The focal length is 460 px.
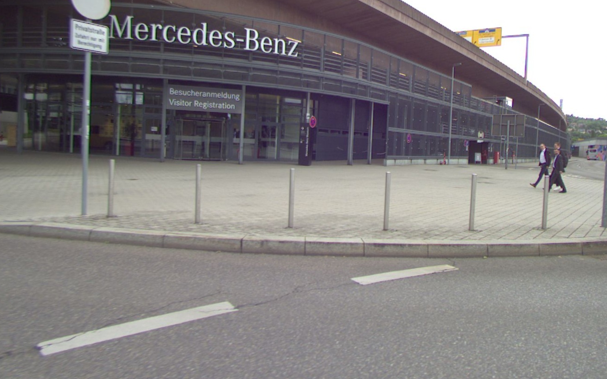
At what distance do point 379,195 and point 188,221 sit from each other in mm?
6221

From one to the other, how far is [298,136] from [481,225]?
24.2 m

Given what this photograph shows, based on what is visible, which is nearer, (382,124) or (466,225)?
(466,225)

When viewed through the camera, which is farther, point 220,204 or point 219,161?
point 219,161

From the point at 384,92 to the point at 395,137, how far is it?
3094 mm

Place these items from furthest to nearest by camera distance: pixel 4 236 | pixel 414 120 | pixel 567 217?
pixel 414 120 → pixel 567 217 → pixel 4 236

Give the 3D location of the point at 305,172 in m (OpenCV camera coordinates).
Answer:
(0.09, -0.73, 20.10)

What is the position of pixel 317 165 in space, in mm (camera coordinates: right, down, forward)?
(786, -1302, 25587)

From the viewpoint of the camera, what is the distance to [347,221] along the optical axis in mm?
7809

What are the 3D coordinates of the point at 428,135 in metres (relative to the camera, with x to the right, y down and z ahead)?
(9.60, -4.02, 34.83)

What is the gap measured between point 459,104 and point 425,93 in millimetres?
6844

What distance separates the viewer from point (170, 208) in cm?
882

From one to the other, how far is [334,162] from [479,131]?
24558 millimetres

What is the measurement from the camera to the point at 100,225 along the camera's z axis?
682cm

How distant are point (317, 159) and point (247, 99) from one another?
6.48m

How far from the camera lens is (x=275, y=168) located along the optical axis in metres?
21.7

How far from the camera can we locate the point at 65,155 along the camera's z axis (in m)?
24.7

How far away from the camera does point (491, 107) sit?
4744 cm

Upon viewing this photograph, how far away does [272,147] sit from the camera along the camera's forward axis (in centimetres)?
3181

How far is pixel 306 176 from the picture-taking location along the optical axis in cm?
1843

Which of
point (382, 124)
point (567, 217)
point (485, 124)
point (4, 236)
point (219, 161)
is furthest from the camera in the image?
point (485, 124)

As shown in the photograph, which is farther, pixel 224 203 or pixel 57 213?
pixel 224 203

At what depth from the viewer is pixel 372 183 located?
51.6ft
